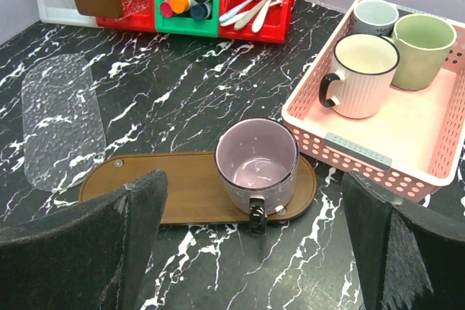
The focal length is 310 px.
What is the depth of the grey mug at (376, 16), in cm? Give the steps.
Physical size ≈ 6.6 cm
Edge pixels: (353, 14), (396, 18)
Size in pixels = √((396 - 353)² + (18 - 14)²) = 43 px
Depth = focal length × physical size / size in pixels = 310 × 6.6 / 43 = 47.6 cm
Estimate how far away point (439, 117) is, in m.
0.48
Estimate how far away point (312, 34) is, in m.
0.60
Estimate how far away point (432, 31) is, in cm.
47.5
